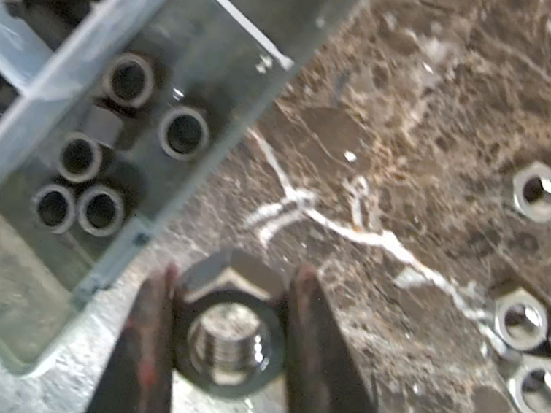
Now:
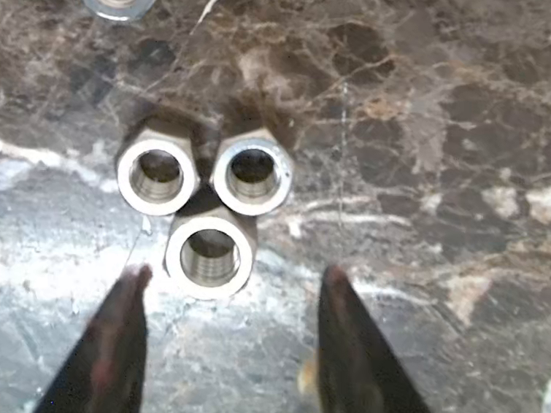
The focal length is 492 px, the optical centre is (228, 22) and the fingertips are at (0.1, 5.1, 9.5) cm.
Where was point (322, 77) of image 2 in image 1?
out of view
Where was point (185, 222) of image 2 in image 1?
[532, 361]
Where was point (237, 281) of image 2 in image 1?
out of view
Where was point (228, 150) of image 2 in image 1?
out of view
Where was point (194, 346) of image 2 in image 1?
out of view
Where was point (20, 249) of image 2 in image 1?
[396, 332]
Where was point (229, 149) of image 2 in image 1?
out of view
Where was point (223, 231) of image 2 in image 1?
out of view
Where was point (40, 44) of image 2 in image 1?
[459, 207]
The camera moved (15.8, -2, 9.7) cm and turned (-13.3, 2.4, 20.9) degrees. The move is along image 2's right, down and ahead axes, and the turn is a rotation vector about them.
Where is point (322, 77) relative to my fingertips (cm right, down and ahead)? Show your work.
Same point in image 1: out of view, so can't triangulate
Depth: about 13.5 cm
Right of the camera = (x - centre x) * depth / focal length = (322 - 228) * 13.5 / 492 = 2.6 cm
Down from the camera = (y - centre y) * depth / focal length = (77 - 22) * 13.5 / 492 = 1.5 cm
Offset = (right, down, depth) - fingertips = (2.6, 1.5, 13.5) - (0.1, 5.1, 9.5) = (2.5, -3.6, 4.0) cm
Between the fingers? no
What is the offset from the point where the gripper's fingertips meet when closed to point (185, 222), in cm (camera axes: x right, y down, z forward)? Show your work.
Same point in image 1: (532, 361)
Lens distortion: small
Without the rotation = (532, 361) rotated by (13.3, -2.4, -20.9) degrees = (547, 103)
Parallax in x = 547 - 185 = 362 px
Pixels from centre = 547 - 228 = 319 px
Depth = (focal length * move right - pixels from centre * move ahead) / parallax = (492 * 15.8 - 319 * 9.7) / 362 = (7773.6 - 3094.3) / 362 = 4679.3 / 362 = 12.9 cm
Right of the camera: about -1.1 cm
Down from the camera: about 4.9 cm
Offset = (right, down, depth) - fingertips = (-1.1, 4.9, 12.9) - (0.1, 5.1, 9.5) = (-1.2, -0.2, 3.4) cm
Between the fingers? no
